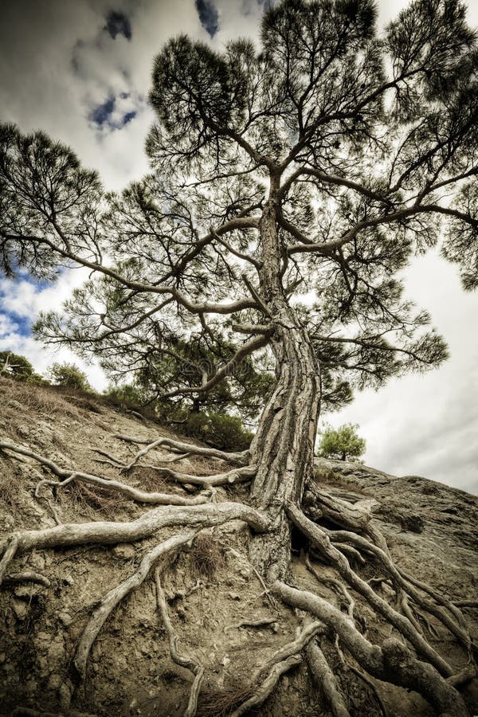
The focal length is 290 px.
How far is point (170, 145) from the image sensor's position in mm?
5277

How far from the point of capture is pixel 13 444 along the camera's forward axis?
7.11 ft

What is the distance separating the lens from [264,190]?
19.3ft

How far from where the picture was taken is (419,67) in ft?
14.3

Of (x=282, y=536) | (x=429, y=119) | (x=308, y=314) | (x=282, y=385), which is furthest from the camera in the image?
(x=308, y=314)

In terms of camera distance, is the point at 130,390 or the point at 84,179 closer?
the point at 84,179

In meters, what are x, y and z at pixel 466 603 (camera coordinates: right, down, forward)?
(2.23, 2.41, 2.83)

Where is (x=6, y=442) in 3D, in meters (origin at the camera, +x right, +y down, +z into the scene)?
(-1.73, 0.63, 2.15)

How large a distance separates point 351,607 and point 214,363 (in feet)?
15.4

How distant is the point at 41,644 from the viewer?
4.21 feet

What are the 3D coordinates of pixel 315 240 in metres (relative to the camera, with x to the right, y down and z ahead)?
(1.55, -2.36, 5.80)

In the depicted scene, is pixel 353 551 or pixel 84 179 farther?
pixel 84 179

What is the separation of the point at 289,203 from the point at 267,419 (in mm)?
4841

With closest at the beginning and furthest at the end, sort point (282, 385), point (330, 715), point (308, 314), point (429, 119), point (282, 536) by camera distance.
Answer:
point (330, 715), point (282, 536), point (282, 385), point (429, 119), point (308, 314)

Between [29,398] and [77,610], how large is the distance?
2.61 metres

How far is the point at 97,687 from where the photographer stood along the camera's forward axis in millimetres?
1277

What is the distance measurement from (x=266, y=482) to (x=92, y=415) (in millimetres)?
2716

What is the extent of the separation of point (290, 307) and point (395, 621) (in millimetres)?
3405

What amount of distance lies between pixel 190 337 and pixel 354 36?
5.48 metres

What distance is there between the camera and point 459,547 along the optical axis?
418 cm

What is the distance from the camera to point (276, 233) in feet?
16.0

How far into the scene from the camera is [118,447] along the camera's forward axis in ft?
11.2

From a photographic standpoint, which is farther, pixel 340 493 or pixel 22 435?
pixel 340 493
